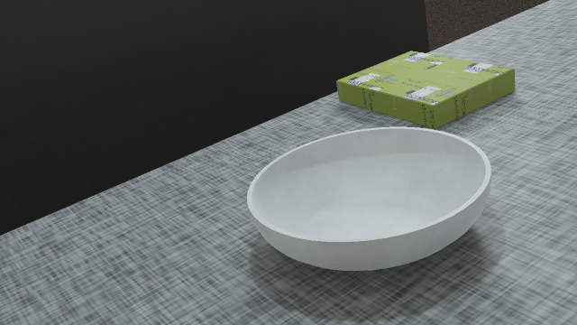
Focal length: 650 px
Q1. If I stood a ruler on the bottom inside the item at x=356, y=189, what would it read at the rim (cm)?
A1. 3.4

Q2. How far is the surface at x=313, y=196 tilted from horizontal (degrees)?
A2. 33

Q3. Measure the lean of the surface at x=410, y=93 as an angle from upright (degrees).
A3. 90

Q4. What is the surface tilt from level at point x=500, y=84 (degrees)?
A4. 90

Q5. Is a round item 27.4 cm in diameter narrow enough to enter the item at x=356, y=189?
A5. no

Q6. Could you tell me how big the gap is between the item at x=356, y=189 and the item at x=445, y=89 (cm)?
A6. 7.7

